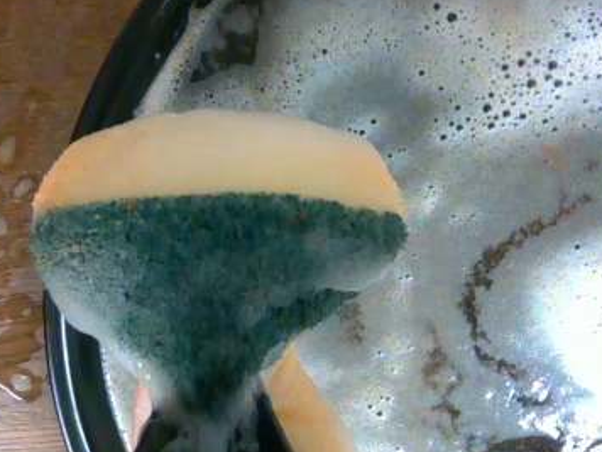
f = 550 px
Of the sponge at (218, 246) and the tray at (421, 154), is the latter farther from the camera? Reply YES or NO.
YES
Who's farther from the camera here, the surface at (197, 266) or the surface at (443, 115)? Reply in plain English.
The surface at (443, 115) lies farther out.
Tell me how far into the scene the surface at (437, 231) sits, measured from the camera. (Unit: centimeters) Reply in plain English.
21.0 centimetres or so.
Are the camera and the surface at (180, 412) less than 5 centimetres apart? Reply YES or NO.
NO
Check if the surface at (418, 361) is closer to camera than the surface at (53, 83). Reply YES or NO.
NO
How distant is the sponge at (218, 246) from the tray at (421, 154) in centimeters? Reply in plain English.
Straight line: 14.3 centimetres.
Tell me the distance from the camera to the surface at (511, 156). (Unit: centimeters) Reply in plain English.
It's about 20.8 centimetres away.
